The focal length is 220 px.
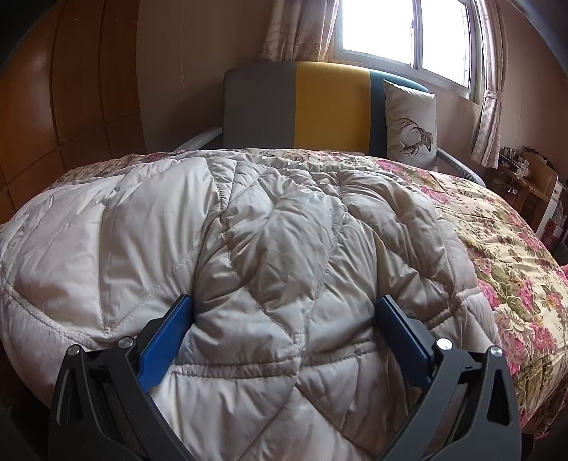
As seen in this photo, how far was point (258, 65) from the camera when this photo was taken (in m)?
0.871

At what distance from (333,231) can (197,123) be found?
1.487 meters

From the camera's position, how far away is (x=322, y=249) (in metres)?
0.118

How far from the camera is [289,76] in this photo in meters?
0.876

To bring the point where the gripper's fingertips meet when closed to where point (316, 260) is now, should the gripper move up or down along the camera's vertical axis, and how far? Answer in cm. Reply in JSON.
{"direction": "up", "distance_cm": 2.4}

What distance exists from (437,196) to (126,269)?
1.546 ft

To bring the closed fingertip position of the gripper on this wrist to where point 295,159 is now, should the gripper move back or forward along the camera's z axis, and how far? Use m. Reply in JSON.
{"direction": "forward", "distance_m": 0.318}

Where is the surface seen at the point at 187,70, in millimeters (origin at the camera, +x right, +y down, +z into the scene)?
(-633, -1111, 1021)

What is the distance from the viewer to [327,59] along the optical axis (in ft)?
3.095

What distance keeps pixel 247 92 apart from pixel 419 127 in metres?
0.872

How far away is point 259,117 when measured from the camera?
973 millimetres

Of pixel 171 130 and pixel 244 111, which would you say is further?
pixel 171 130

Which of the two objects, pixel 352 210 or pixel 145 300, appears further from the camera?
pixel 352 210

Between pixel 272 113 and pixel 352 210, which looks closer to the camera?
pixel 352 210

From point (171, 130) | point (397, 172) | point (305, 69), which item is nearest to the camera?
point (397, 172)

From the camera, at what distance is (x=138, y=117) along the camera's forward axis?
1.196m

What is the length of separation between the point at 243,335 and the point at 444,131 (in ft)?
5.615

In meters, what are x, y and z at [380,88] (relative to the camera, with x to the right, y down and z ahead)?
(0.489, -0.758, 0.833)

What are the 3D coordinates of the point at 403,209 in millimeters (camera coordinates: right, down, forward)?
(84, -20, 135)

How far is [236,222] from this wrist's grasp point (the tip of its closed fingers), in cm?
5.5

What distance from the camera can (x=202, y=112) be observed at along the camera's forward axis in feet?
3.937

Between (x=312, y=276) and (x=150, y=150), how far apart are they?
182.2cm

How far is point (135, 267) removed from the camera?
10.5cm

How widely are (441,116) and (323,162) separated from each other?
1358mm

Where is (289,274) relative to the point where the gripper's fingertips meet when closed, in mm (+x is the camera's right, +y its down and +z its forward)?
(2, -19, -25)

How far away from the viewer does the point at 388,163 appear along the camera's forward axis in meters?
0.454

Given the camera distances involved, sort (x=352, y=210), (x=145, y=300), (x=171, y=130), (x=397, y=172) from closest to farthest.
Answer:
1. (x=145, y=300)
2. (x=352, y=210)
3. (x=397, y=172)
4. (x=171, y=130)
